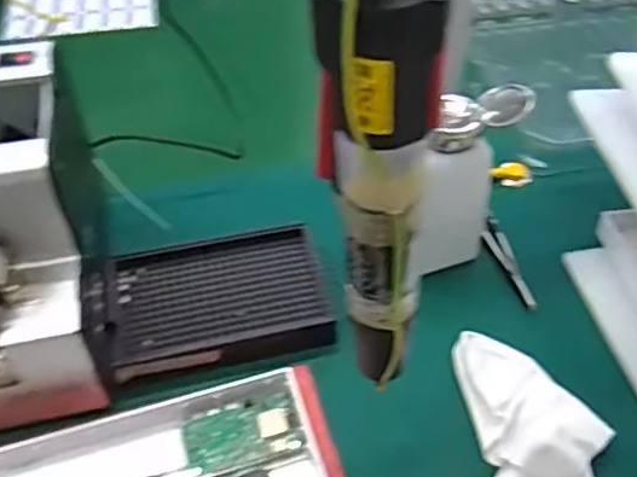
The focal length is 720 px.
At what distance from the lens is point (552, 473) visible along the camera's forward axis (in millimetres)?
392

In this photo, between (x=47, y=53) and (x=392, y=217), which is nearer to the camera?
(x=392, y=217)

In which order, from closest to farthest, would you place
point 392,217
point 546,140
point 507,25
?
point 392,217
point 546,140
point 507,25

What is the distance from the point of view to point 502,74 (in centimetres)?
66.2

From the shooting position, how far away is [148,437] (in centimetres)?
41.5

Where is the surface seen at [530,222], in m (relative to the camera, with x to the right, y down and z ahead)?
(0.160, -0.012, 0.534)

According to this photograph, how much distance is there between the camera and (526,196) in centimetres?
55.6

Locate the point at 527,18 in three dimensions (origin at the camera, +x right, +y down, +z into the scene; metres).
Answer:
(0.219, -0.230, 0.734)

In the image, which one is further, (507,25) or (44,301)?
(507,25)

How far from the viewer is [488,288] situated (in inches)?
19.26

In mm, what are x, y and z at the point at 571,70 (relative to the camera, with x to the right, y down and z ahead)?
(239, -158, 662)

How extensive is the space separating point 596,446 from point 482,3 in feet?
1.681

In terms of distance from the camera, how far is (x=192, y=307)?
474 mm

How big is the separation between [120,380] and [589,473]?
27.5cm

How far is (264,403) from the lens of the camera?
42.6 centimetres

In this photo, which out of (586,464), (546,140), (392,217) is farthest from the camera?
(546,140)

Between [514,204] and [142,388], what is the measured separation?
30.2 cm

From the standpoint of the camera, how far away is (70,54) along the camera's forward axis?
73.8cm

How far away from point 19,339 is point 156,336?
0.314 feet

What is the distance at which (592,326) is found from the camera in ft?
1.528

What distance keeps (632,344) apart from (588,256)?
75mm

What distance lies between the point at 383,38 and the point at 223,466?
27.1 centimetres
